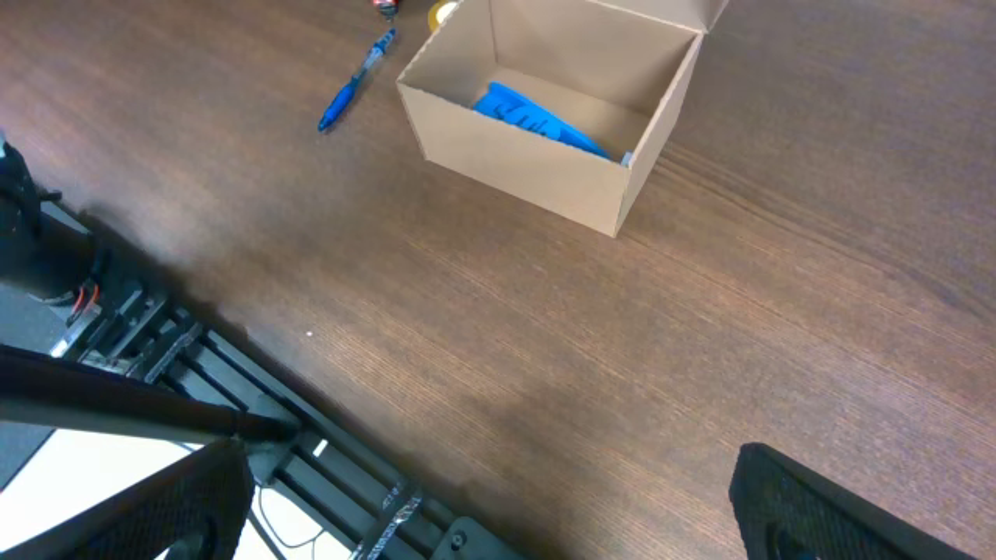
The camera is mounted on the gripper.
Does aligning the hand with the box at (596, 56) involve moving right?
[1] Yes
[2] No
1

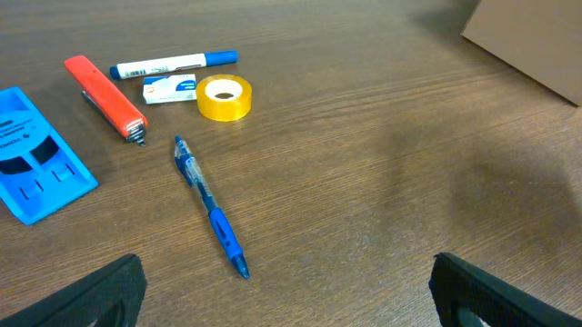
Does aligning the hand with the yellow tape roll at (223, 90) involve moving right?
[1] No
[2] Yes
1

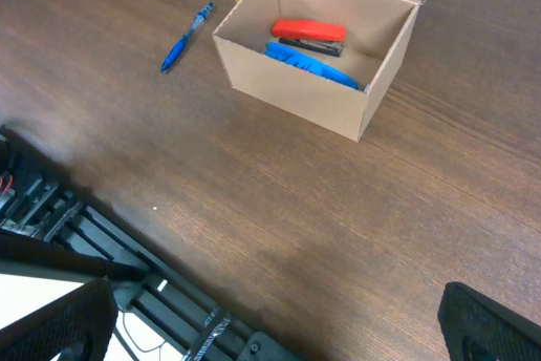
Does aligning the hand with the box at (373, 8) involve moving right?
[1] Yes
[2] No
1

